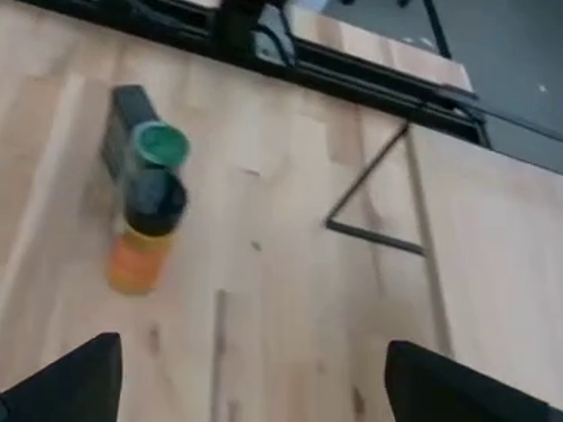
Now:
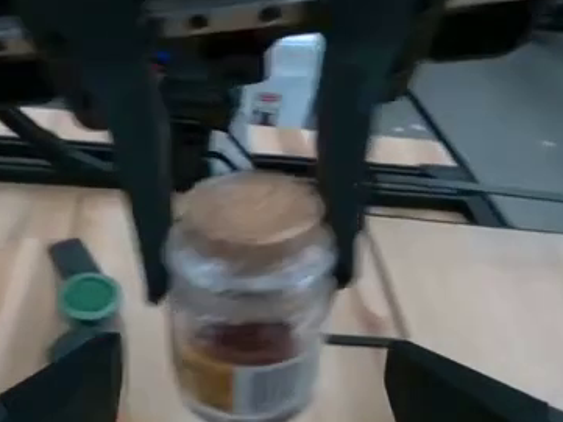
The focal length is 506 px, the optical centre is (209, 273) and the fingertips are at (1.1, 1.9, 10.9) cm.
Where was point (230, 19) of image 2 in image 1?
out of view
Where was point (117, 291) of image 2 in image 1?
[186, 145]
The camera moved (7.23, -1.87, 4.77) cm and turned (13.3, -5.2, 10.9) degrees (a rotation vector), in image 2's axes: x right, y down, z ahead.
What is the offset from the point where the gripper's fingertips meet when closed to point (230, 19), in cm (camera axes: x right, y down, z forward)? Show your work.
Match in image 1: out of view, so can't triangulate
Estimated depth: about 14.1 cm
Right of the camera = (x - centre x) * depth / focal length = (230 - 209) * 14.1 / 506 = 0.6 cm
Down from the camera = (y - centre y) * depth / focal length = (19 - 273) * 14.1 / 506 = -7.1 cm
From the fingertips = (right, down, depth) - fingertips = (0.6, -7.1, 14.1) - (1.1, 1.9, 10.9) = (-0.5, -9.0, 3.2) cm
Between the fingers? no
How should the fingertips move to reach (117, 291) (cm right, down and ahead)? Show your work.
Match in image 1: (186, 145)
Lens distortion: small
With the camera's turn undone = (186, 145) rotated by (-13.3, 5.2, -10.9) degrees = (220, 267)
Shift in x = 220 - 117 = 103 px
Pixels from centre = 220 - 209 = 11 px
Depth = (focal length * move right - pixels from centre * move ahead) / shift = (506 * 7.23 - 11 * 4.77) / 103 = (3658.38 - 52.47) / 103 = 3605.91 / 103 = 35.0 cm
Right of the camera = (x - centre x) * depth / focal length = (117 - 209) * 35.0 / 506 = -6.4 cm
Down from the camera = (y - centre y) * depth / focal length = (291 - 273) * 35.0 / 506 = 1.2 cm
From the fingertips = (right, down, depth) - fingertips = (-6.4, 1.2, 35.0) - (1.1, 1.9, 10.9) = (-7.5, -0.7, 24.1) cm
Between the fingers? no
